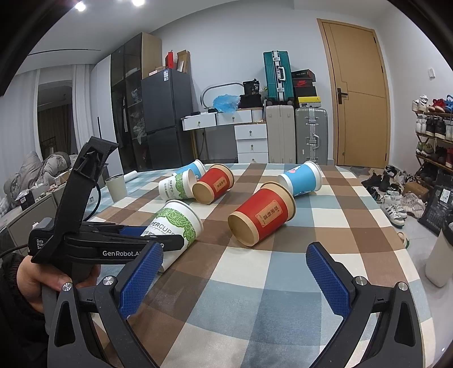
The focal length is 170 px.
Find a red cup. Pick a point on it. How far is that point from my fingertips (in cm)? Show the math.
Where the fingertips would meet: pixel (235, 243), depth ≈ 12.9 cm
Red cup: pixel (271, 206), depth ≈ 23.7 cm
Forward = object depth - fingertip depth = 23.7 - 12.9 = 10.8 cm
Right of the fingertips ≈ 5.0 cm
Down from the fingertips ≈ -2.2 cm
Total distance = √(forward² + right² + down²) = √(10.8² + 5.0² + (-2.2)²) = 12.1 cm
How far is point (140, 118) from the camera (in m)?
2.41
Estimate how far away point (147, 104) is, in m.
2.06
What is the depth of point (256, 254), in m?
0.23
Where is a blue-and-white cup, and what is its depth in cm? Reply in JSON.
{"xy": [304, 179], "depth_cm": 34.6}
